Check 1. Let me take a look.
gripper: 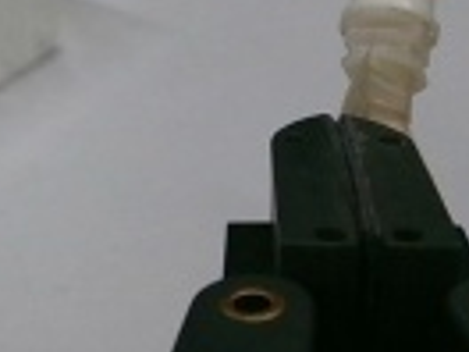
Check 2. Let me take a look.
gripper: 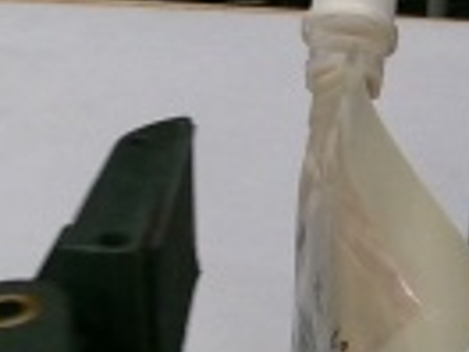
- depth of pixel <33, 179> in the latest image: 402 mm.
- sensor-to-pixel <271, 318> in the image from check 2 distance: 303 mm.
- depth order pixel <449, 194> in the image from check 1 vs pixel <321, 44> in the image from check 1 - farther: Pixel <321, 44> in the image from check 1.
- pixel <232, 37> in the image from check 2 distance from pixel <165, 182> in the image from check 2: 438 mm.
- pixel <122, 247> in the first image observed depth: 307 mm.
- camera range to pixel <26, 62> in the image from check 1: 405 mm.
